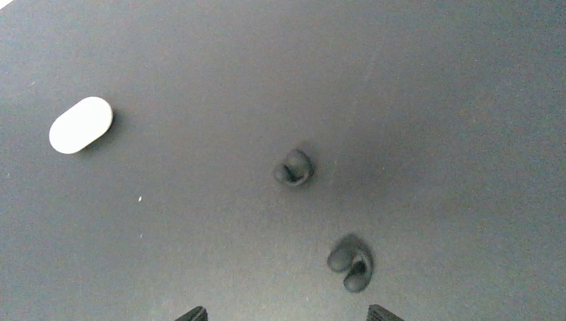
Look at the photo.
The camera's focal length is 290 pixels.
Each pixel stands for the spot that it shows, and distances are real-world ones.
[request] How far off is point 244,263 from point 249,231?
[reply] about 2.1 cm
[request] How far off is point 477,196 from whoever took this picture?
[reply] about 15.9 cm
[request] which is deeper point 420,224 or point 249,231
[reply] point 249,231
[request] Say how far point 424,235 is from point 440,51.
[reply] about 11.7 cm
